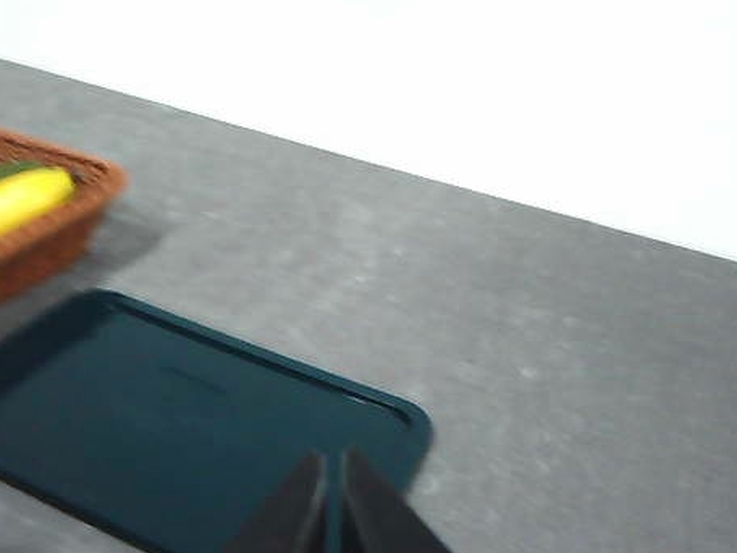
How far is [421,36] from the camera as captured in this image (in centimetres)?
71.4

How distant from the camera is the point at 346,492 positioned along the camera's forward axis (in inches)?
4.06

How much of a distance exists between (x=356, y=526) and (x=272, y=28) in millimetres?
739

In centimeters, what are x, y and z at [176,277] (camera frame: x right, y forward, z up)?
(-14.7, 55.3, -0.1)

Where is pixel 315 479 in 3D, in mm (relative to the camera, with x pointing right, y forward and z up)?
(-8, 107, -30)

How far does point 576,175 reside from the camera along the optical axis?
719mm

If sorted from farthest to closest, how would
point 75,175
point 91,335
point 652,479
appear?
point 75,175 > point 91,335 > point 652,479

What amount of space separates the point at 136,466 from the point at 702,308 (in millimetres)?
472

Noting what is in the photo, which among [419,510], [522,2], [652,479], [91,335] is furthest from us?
[522,2]

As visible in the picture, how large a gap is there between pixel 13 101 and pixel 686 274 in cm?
71.9

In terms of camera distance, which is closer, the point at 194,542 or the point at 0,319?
the point at 194,542

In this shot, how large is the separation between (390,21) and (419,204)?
0.586ft

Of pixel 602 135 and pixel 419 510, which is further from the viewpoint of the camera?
pixel 602 135

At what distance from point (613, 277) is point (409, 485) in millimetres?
328

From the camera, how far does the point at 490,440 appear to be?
0.450m

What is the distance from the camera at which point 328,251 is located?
2.025ft

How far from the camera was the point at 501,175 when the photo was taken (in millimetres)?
746

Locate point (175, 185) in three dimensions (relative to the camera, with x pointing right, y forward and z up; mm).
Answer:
(-183, 686, 87)

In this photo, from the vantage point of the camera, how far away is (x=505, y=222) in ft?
2.336

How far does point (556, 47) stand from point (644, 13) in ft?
0.244

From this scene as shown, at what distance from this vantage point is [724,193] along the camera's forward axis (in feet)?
2.230

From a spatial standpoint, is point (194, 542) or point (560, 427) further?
point (560, 427)

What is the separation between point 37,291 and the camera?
1.676 feet
